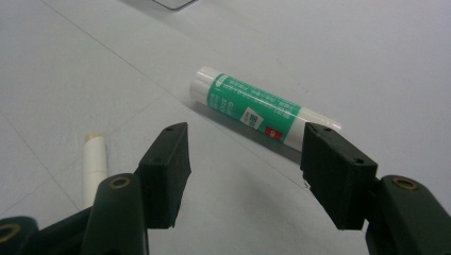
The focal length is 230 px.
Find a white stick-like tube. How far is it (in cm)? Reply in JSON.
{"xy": [95, 150], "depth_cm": 13.6}
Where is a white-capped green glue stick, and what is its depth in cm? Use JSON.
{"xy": [274, 116], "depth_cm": 13.7}
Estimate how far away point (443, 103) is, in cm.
17.4
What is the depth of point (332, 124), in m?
0.126
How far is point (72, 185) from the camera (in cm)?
13.7
